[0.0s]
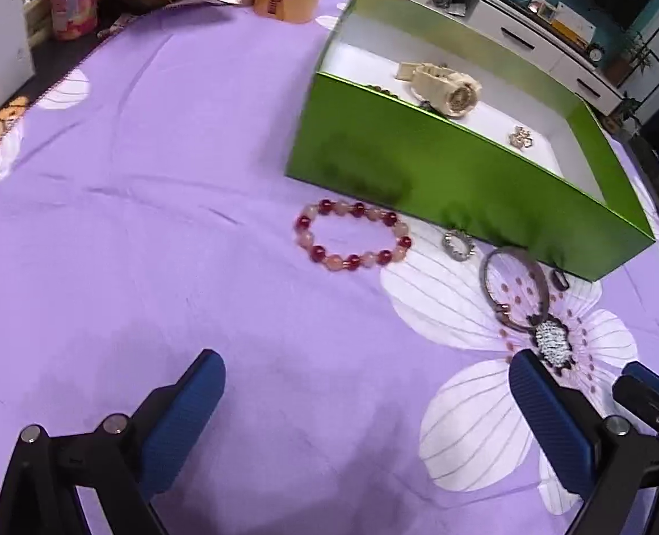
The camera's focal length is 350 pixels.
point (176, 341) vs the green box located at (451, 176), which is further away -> the green box located at (451, 176)
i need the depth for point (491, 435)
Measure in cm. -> 15.9 cm
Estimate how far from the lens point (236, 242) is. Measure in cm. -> 17.1 cm
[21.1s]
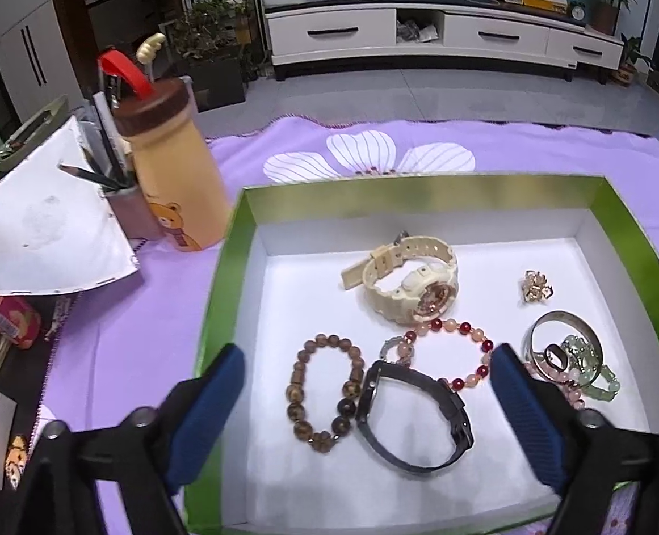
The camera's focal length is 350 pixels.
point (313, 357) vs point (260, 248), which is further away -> point (260, 248)
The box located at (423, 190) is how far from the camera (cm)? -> 22.3 cm
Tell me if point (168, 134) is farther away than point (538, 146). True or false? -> false
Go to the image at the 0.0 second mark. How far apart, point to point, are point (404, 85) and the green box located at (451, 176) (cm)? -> 16.6 cm
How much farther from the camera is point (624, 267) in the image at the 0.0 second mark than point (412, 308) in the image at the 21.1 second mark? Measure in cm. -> 7.1 cm
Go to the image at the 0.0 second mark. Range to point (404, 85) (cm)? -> 29.0 cm
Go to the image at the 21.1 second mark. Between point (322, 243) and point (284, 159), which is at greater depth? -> point (284, 159)
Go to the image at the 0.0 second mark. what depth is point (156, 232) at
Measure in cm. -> 16.1 cm
